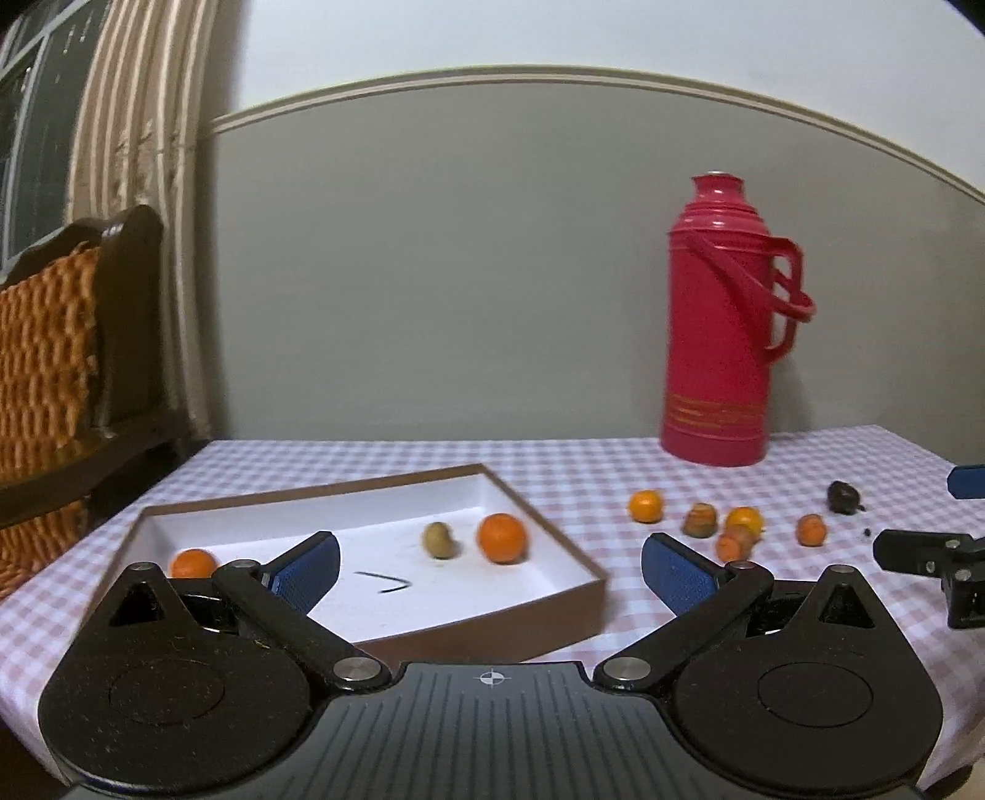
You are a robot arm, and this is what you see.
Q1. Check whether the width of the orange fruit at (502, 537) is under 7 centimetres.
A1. yes

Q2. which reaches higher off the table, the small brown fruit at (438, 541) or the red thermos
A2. the red thermos

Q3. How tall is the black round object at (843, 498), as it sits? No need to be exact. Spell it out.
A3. three centimetres

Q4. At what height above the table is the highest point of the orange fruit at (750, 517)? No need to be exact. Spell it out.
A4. three centimetres

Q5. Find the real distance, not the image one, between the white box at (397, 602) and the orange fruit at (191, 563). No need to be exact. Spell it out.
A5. sixteen centimetres

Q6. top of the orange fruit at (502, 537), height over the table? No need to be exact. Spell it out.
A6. three centimetres

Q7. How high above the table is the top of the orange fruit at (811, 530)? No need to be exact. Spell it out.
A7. two centimetres

